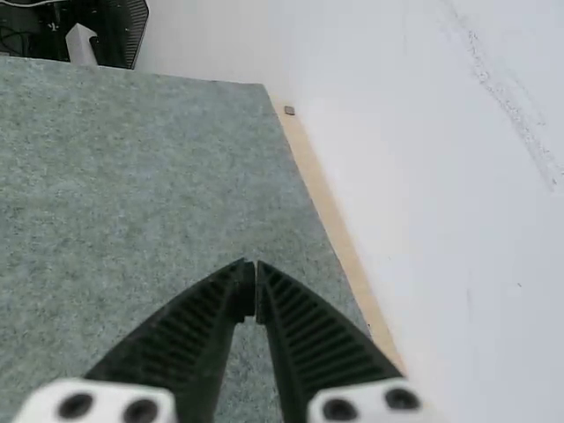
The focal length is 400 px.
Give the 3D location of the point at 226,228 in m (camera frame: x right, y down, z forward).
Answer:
(-0.052, 0.023, 0.406)

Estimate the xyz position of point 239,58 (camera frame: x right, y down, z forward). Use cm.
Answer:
(-6.5, -25.2, 68.6)

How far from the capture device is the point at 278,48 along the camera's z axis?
59.5 centimetres

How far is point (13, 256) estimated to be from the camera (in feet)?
1.018

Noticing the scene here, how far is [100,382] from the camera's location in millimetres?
77

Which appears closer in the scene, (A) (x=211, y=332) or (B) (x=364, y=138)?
(A) (x=211, y=332)

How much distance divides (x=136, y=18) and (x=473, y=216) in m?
1.016

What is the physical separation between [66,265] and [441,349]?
35.7cm

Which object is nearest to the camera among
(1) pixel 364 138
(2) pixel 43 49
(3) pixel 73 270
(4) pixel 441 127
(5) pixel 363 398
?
(5) pixel 363 398

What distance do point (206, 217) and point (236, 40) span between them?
16.17 inches

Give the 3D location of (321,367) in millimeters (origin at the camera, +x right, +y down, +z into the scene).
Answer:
(9, 35, 86)

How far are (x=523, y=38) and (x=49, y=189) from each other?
1.373 feet

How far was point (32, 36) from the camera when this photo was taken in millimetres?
1209

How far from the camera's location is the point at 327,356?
0.292ft

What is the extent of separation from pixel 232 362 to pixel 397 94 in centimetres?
31.7

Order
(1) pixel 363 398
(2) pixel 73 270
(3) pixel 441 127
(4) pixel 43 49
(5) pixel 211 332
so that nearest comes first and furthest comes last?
(1) pixel 363 398 < (5) pixel 211 332 < (2) pixel 73 270 < (3) pixel 441 127 < (4) pixel 43 49

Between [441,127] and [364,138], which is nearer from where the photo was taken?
[441,127]

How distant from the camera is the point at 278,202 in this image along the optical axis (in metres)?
0.452

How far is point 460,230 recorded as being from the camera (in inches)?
15.04

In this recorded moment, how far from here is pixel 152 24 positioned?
39.40 inches

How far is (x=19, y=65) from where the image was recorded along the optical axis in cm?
38.8

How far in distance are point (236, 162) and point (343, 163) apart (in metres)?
0.138

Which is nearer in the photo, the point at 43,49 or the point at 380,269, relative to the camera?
the point at 380,269
